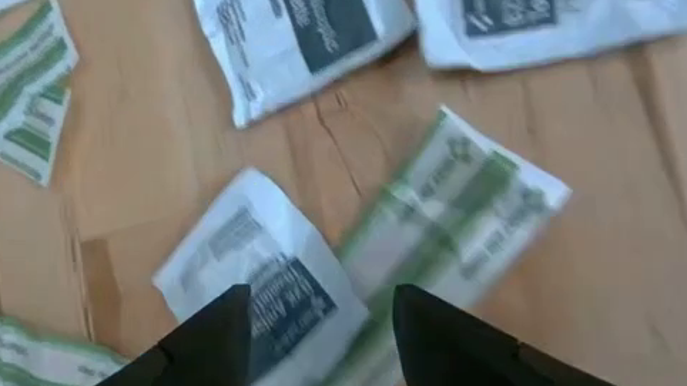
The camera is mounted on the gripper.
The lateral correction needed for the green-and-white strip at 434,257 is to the right.
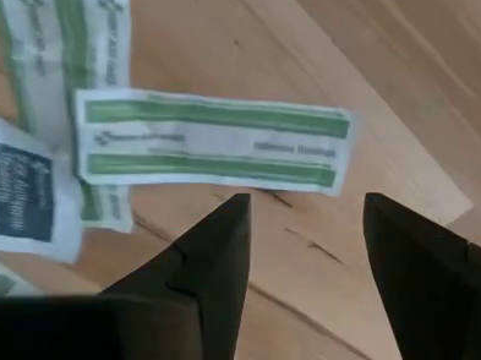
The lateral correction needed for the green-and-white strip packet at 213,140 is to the left.
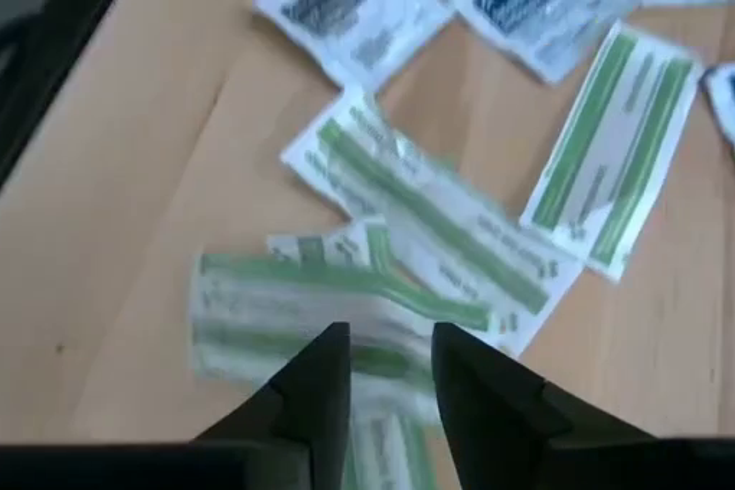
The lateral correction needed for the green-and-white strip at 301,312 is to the left.
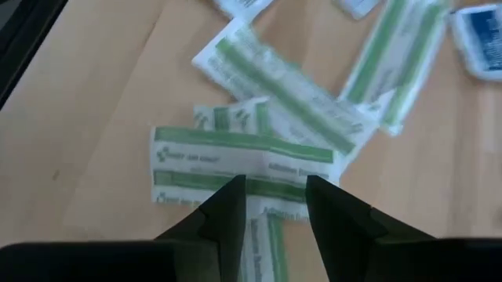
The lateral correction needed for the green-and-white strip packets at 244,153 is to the left.
